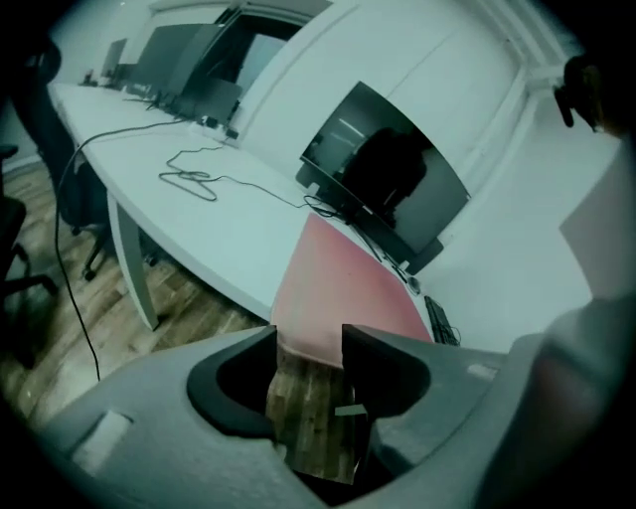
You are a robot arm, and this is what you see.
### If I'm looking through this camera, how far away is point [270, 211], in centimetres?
28.7

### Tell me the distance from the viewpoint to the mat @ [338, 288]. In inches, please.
9.1

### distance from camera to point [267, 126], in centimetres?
59.1

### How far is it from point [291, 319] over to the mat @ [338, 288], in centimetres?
11.1

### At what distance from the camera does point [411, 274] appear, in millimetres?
767

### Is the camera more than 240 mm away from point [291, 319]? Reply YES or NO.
NO

